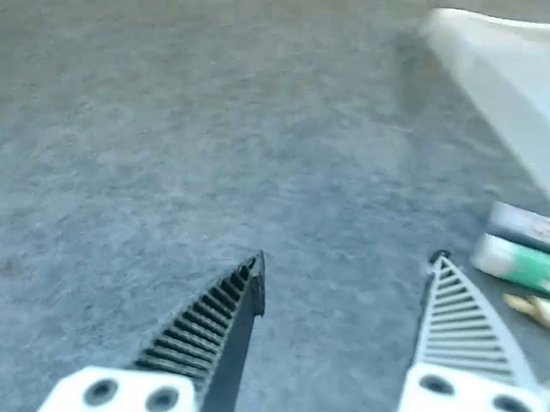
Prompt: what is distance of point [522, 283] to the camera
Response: Roughly 21.9 cm.

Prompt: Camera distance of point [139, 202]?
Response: Roughly 26.1 cm.

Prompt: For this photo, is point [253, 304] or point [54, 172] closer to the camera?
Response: Point [253, 304].

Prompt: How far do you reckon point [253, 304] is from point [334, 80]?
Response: Roughly 24.9 cm.

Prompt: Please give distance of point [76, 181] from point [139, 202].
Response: Roughly 5.2 cm.

